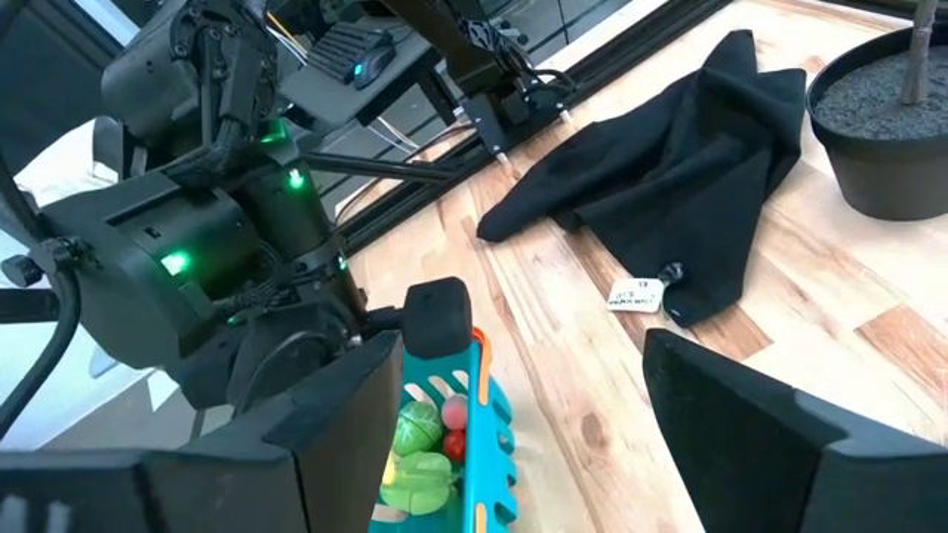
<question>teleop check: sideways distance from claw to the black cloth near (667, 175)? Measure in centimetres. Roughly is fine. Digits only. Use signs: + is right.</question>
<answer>17</answer>
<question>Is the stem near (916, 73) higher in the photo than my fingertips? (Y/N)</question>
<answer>Y</answer>
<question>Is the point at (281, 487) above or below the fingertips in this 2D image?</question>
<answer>below</answer>
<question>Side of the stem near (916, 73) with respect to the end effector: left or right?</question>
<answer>right</answer>
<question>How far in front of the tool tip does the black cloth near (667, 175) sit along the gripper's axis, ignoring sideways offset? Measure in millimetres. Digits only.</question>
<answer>378</answer>
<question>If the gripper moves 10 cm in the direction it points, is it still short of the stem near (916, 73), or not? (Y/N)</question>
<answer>Y</answer>
